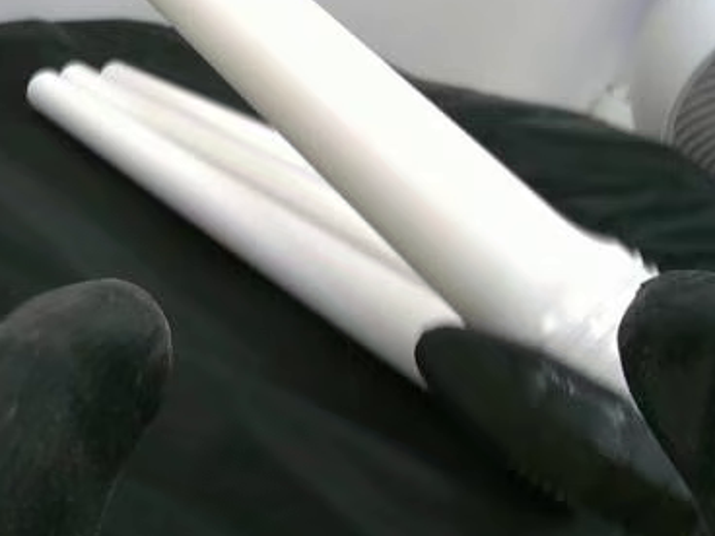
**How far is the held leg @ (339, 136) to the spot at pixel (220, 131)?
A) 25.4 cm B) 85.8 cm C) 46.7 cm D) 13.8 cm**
A) 25.4 cm

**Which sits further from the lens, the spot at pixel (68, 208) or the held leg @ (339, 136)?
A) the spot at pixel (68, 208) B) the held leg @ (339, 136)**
A) the spot at pixel (68, 208)

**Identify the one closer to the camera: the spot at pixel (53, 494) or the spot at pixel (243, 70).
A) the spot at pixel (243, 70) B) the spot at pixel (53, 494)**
B) the spot at pixel (53, 494)

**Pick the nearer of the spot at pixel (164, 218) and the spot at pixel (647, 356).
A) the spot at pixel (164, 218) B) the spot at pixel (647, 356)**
B) the spot at pixel (647, 356)

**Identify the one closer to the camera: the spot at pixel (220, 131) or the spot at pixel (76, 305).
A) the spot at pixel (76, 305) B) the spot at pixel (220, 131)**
A) the spot at pixel (76, 305)

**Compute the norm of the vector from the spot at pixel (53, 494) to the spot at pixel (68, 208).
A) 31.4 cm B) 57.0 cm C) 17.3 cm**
A) 31.4 cm

